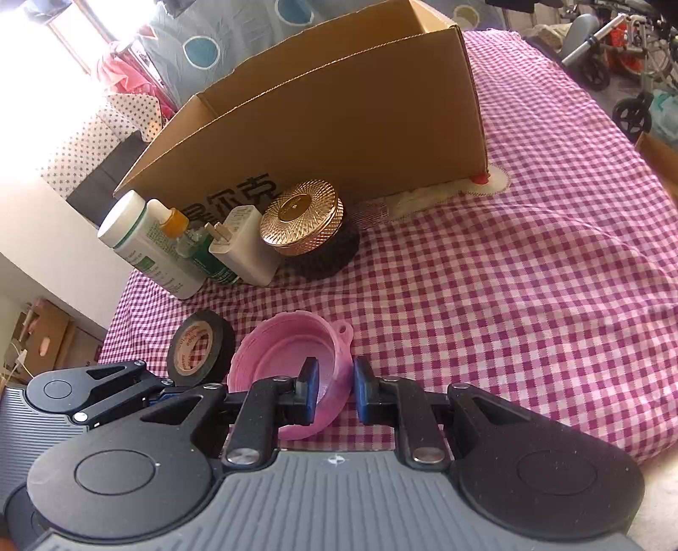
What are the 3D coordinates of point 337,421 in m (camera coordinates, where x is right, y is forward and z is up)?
(0.001, 0.146, -0.065)

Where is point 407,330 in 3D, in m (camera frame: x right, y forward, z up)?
(0.037, 0.162, -0.022)

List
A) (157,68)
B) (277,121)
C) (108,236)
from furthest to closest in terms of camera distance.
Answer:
(157,68)
(108,236)
(277,121)

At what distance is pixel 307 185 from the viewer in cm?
19.7

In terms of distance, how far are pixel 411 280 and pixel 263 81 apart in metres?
0.313

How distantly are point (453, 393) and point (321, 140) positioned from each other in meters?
0.163

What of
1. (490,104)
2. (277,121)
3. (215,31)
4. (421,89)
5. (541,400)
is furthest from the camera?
(215,31)

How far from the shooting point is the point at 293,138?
182 mm

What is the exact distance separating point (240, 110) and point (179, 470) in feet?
0.605

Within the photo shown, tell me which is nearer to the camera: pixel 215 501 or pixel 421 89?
pixel 215 501

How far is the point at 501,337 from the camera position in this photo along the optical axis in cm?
13.7

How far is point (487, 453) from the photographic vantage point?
0.053 metres

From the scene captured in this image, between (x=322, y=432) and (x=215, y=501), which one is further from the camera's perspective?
(x=322, y=432)

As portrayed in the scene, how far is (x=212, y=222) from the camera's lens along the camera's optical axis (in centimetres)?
25.7

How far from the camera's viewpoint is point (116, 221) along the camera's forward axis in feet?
0.626

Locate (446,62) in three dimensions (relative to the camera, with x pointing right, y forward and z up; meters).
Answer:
(0.058, 0.128, 0.119)

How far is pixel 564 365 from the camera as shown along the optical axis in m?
0.115

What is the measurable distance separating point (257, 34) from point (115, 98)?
0.704 meters

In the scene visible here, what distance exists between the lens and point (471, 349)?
0.141 m

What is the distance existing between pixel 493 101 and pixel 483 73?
0.227 ft

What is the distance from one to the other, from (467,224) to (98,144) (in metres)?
1.250

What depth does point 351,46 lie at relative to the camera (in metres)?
0.273

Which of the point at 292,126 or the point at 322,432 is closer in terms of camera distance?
the point at 322,432
